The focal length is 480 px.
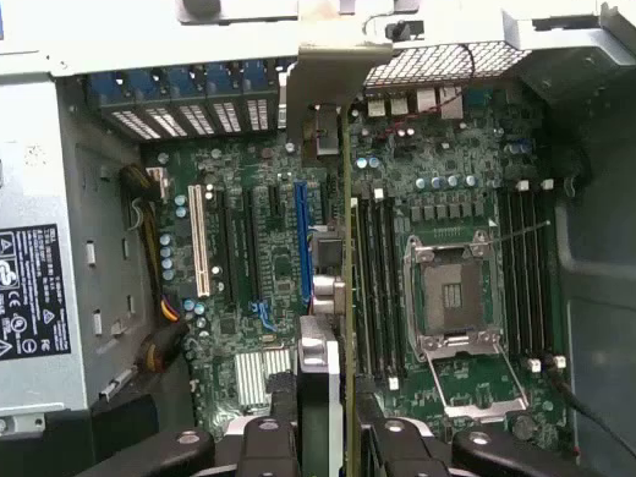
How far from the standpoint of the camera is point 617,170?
1.093 feet

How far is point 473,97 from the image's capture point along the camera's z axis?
1.271ft

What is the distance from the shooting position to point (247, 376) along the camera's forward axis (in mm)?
375

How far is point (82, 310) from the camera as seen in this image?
0.778ft

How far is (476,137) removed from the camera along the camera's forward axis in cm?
39.7

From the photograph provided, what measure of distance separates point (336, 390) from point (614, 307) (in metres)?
0.29

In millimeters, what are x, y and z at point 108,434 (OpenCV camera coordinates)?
(-108, 101, 240)

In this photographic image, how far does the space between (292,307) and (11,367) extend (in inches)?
8.02

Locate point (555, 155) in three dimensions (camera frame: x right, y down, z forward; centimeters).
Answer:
(19.1, -6.6, 39.5)

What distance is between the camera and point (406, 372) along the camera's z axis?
1.272ft

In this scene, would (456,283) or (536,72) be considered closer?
(536,72)

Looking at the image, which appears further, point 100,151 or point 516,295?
point 516,295

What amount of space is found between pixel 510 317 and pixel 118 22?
403mm

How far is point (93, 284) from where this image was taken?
25.6 cm

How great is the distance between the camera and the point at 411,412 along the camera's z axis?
1.286 feet

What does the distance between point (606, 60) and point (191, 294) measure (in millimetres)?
312

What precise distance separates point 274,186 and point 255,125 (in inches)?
1.94

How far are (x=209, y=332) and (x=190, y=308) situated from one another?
1.00 inches

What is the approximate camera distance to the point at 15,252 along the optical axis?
22.7cm

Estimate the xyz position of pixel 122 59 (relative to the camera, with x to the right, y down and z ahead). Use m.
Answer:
(-0.094, -0.086, 0.226)

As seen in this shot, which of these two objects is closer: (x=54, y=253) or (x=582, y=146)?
(x=54, y=253)

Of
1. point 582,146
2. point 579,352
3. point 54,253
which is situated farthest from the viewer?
point 579,352

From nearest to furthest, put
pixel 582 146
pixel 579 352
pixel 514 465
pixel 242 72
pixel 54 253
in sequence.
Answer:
pixel 514 465, pixel 54 253, pixel 242 72, pixel 582 146, pixel 579 352
